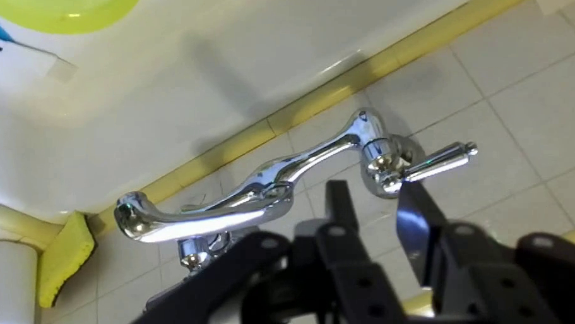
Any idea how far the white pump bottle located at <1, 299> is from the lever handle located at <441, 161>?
56.9 cm
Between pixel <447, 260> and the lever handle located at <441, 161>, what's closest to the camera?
pixel <447, 260>
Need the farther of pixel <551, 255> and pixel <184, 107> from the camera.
pixel <184, 107>
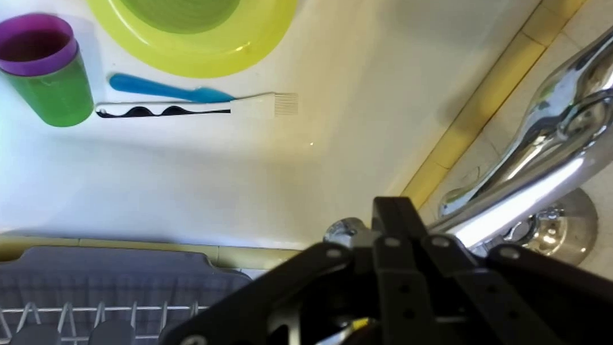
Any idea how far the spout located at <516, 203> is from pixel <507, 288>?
12.1 cm
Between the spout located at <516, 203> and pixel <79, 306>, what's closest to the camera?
the spout located at <516, 203>
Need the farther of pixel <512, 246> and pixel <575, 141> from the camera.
pixel <575, 141>
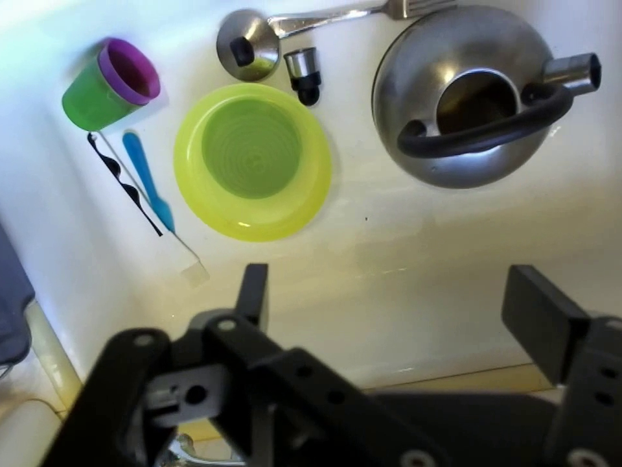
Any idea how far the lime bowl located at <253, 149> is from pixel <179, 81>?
13.3 cm
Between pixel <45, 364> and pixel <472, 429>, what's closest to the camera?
pixel <472, 429>
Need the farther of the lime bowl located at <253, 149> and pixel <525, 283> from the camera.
the lime bowl located at <253, 149>
